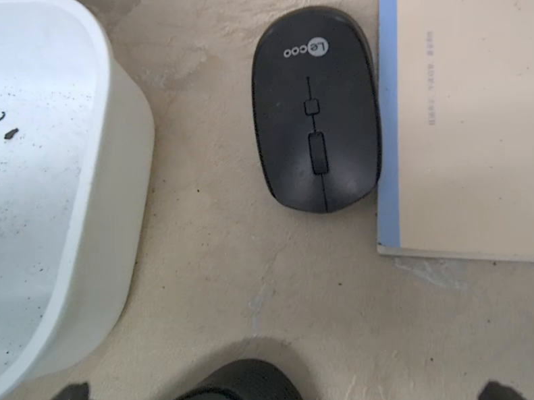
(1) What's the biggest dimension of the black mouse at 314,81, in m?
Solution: 0.091
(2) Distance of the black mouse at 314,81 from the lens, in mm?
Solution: 206
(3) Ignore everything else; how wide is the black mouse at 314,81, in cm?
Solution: 5.6
